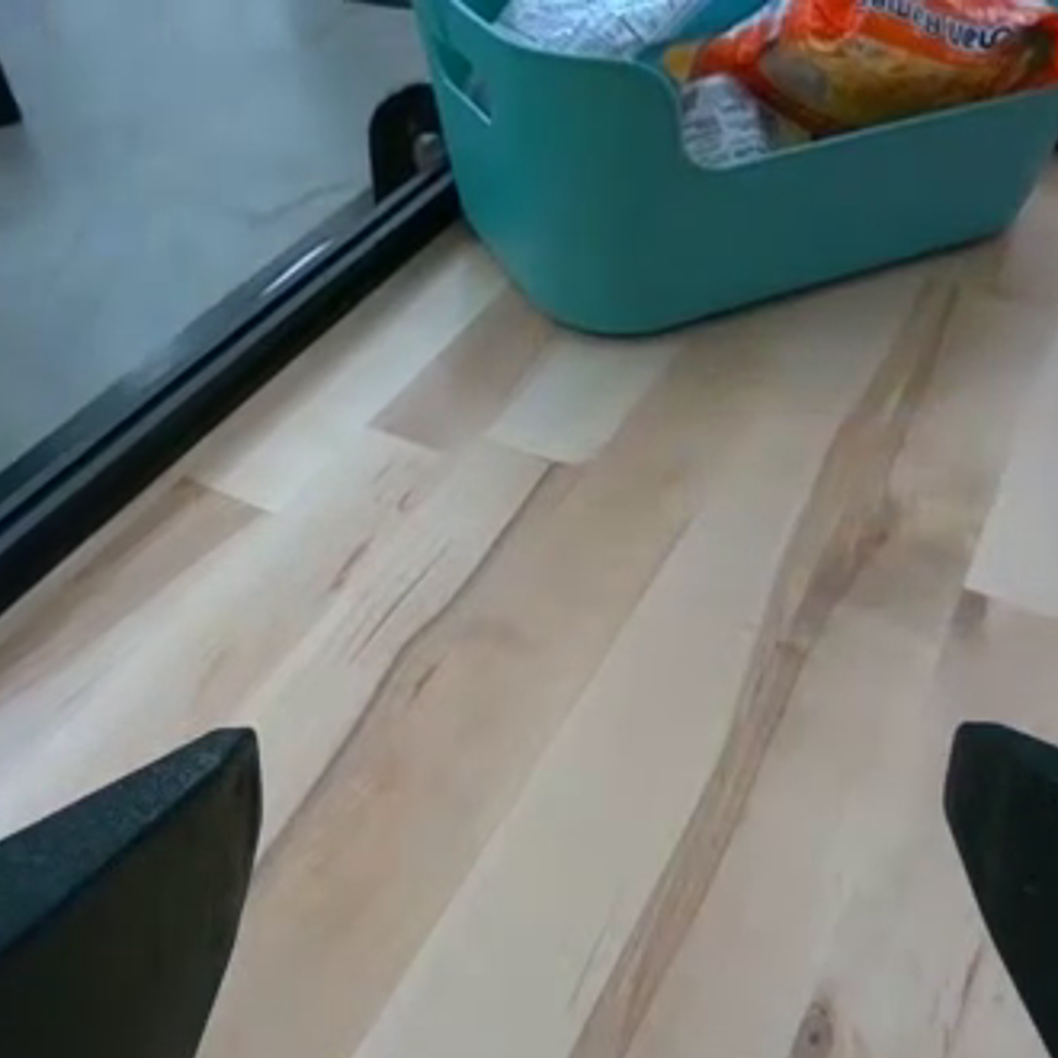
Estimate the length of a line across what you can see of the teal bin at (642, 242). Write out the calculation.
Real span ≈ 24.5 cm
Edges: (449, 153), (1006, 227)
Apparent span = √((1006 − 449)² + (227 − 153)²) = 562 px
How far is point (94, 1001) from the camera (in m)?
0.074
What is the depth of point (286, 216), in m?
2.326
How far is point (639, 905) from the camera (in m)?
0.261
